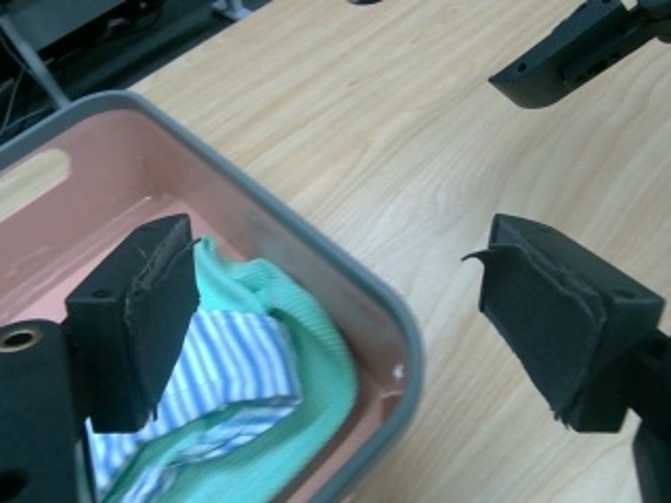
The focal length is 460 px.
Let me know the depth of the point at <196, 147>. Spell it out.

Twenty-four centimetres.

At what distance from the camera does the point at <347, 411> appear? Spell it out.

Twenty-two centimetres.

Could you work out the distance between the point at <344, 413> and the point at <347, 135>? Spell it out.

Twenty-two centimetres.

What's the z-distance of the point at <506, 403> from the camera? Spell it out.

Twenty-three centimetres.

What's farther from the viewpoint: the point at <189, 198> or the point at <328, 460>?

The point at <189, 198>.

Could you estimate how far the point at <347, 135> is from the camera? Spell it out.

Thirty-six centimetres.

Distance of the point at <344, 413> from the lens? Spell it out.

Twenty-two centimetres.

